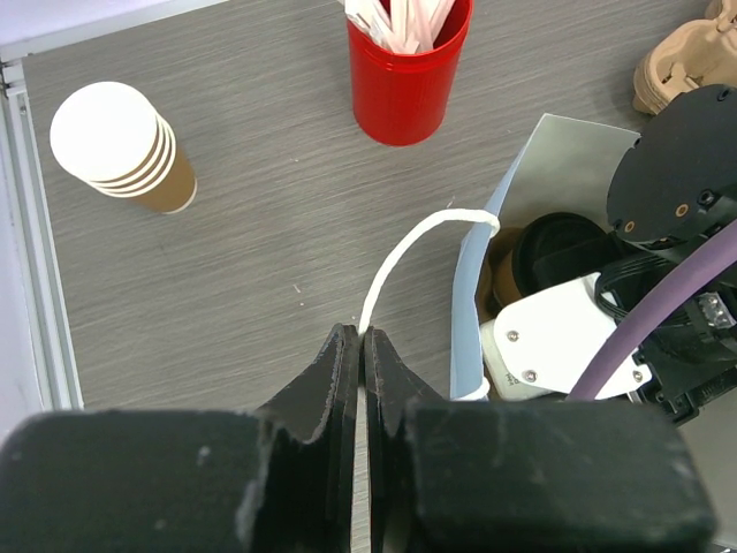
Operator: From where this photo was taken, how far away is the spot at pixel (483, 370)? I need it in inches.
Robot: 8.5 inches.
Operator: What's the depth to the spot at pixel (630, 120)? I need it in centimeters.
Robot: 50.9 centimeters.
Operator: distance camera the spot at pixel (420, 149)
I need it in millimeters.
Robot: 506 millimeters.
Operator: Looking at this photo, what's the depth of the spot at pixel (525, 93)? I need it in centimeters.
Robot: 51.7 centimeters.
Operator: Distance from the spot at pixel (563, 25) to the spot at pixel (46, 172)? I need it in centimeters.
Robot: 62.4 centimeters.
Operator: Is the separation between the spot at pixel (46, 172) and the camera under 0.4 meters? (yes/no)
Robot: No.
